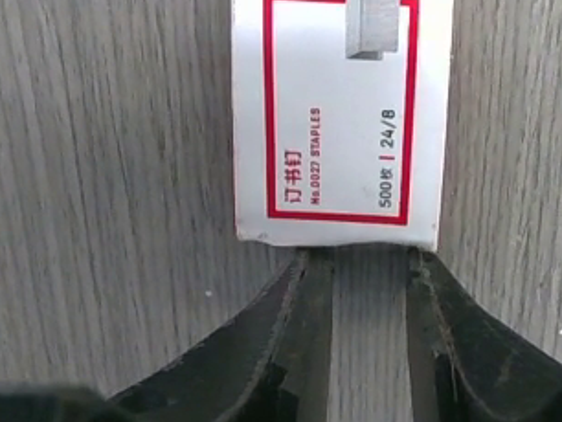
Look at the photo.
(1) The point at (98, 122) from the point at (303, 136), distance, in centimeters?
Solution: 4.6cm
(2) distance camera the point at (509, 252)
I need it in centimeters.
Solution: 14.6cm
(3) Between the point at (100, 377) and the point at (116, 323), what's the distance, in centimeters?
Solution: 1.6cm
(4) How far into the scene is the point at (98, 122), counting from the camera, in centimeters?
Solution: 15.0cm
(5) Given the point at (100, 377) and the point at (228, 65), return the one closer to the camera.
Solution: the point at (228, 65)
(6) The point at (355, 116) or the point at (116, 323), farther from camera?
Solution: the point at (116, 323)
